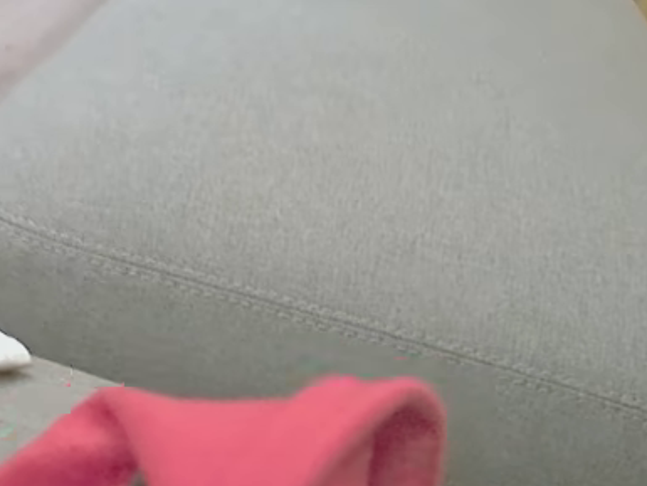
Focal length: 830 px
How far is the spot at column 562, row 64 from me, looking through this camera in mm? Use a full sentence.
The spot at column 562, row 64 has a depth from the camera of 746 mm.

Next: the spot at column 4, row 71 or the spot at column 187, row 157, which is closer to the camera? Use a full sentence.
When the spot at column 4, row 71 and the spot at column 187, row 157 are compared by distance to the camera, the closer is the spot at column 187, row 157.

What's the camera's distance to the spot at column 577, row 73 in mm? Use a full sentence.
Along the camera's viewing axis, the spot at column 577, row 73 is 742 mm out.

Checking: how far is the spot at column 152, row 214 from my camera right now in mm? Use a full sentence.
The spot at column 152, row 214 lies at roughly 426 mm from the camera.

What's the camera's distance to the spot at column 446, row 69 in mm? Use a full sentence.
From the lens, the spot at column 446, row 69 is about 651 mm away.

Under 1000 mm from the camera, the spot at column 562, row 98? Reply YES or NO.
YES

